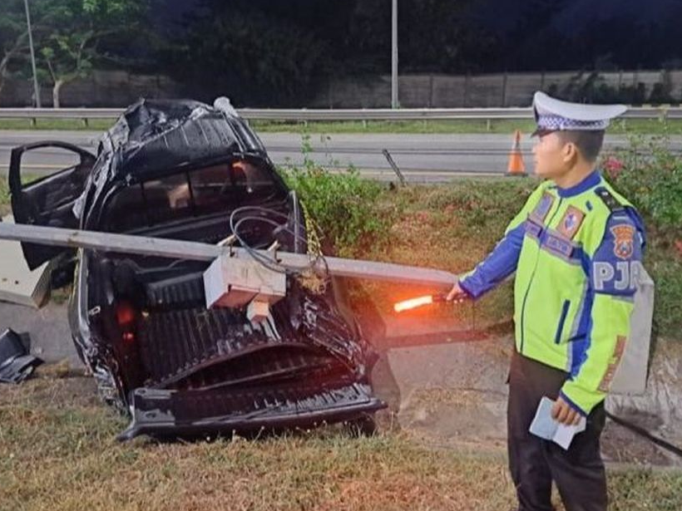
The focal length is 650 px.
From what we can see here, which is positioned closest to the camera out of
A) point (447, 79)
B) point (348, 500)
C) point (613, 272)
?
point (613, 272)

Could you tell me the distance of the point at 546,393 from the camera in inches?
66.0

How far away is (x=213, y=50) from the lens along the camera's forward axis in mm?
2913

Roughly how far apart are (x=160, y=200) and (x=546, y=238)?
2.08 meters

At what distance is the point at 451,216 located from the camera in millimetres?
3023

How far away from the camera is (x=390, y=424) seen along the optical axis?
274cm

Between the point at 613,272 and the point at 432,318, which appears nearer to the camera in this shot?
the point at 613,272

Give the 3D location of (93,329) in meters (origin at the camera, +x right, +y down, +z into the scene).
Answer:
(-1.04, 0.31, 2.74)

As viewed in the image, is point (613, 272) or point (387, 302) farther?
point (387, 302)

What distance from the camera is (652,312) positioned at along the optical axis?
2.89 meters

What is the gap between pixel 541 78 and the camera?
265cm

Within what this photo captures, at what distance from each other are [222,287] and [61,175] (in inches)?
63.4

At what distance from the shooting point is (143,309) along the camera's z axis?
303 cm

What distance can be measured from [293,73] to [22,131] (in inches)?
53.5

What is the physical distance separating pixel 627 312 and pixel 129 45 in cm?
241

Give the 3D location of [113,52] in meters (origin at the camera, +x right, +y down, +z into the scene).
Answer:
(-1.03, -0.92, 2.96)

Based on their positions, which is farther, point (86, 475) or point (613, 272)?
point (86, 475)

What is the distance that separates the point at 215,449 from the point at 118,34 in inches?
75.1

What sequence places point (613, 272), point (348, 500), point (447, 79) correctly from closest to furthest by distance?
point (613, 272), point (348, 500), point (447, 79)

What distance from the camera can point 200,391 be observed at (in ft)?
8.37

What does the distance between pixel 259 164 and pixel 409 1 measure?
102 centimetres

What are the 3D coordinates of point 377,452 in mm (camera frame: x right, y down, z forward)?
(122, 663, 2174)

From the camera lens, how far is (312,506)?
75.7 inches
